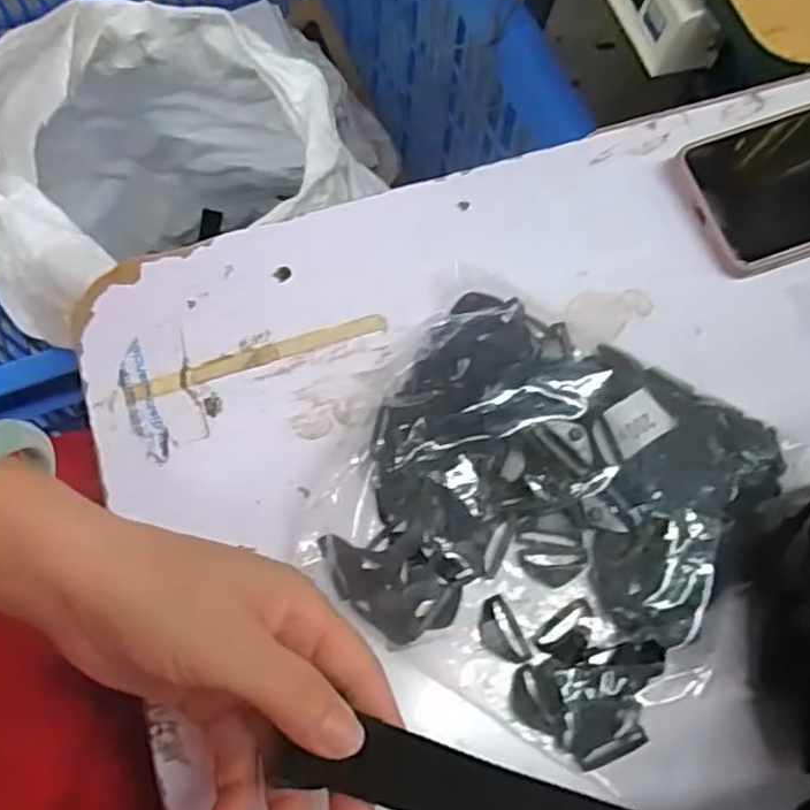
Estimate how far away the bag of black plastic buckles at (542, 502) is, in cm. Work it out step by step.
Opposite edges: (333, 476), (707, 685)
Actual size ≈ 18.9 cm
Size in the image = √((707 - 333)² + (685 - 476)²) = 428 px
Focal length ≈ 740 px
Distance = focal length × actual size / size in the image = 740 × 18.9 / 428 = 32.7 cm
